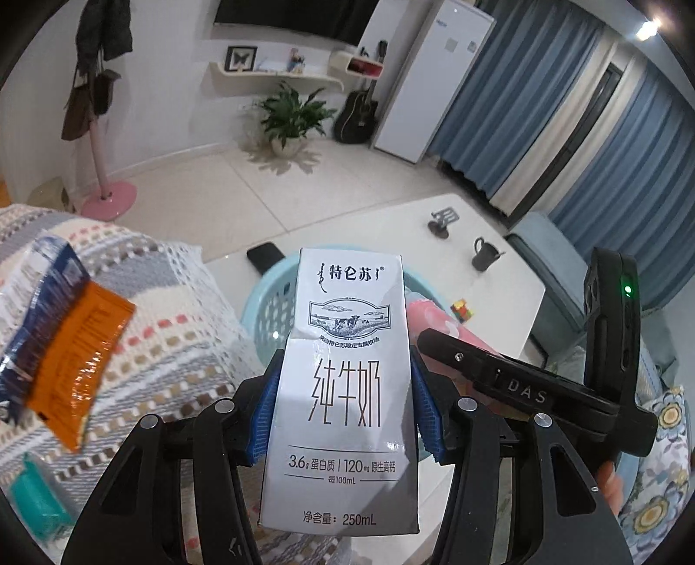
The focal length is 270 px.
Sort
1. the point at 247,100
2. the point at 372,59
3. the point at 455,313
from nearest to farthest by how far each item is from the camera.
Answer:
the point at 455,313 < the point at 247,100 < the point at 372,59

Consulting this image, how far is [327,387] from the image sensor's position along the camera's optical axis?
0.091 metres

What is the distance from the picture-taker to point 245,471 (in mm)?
113

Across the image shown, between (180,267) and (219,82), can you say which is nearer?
(180,267)

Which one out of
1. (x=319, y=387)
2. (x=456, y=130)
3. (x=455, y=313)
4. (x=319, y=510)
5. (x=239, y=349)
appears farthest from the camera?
(x=456, y=130)

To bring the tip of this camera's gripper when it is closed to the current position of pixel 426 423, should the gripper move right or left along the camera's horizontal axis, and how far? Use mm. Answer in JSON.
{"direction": "right", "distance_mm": 27}

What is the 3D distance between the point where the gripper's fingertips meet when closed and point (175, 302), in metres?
0.122

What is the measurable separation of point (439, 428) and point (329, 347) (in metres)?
0.050

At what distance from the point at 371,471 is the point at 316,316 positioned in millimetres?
64

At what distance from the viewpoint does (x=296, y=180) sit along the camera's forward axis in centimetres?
154.9

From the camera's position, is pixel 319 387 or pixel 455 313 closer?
pixel 319 387

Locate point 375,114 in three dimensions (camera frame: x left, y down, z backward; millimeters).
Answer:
(-265, -1619, -2107)

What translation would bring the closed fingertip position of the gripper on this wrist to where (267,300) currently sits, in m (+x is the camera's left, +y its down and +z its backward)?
(0.086, -0.021, -0.149)

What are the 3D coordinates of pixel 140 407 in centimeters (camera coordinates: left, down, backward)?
(11.9, 6.9, -10.8)

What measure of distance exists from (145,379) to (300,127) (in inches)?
67.17

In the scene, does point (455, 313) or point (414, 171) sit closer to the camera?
point (455, 313)

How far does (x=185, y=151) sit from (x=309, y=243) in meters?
1.335

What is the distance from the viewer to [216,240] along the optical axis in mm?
1090

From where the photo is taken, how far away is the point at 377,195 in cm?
174.7

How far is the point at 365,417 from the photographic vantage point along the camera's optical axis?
8.7 cm

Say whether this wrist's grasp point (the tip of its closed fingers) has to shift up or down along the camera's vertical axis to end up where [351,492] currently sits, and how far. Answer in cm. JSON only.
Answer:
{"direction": "down", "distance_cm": 3.3}

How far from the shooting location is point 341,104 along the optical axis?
5.996 ft

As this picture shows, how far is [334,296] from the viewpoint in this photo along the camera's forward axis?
11.4 cm

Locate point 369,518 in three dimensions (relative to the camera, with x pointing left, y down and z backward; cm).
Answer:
(-0.7, 7.5, -6.3)

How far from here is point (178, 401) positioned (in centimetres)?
12.1

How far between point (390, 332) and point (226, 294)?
0.476m

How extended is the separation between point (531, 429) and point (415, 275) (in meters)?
0.310
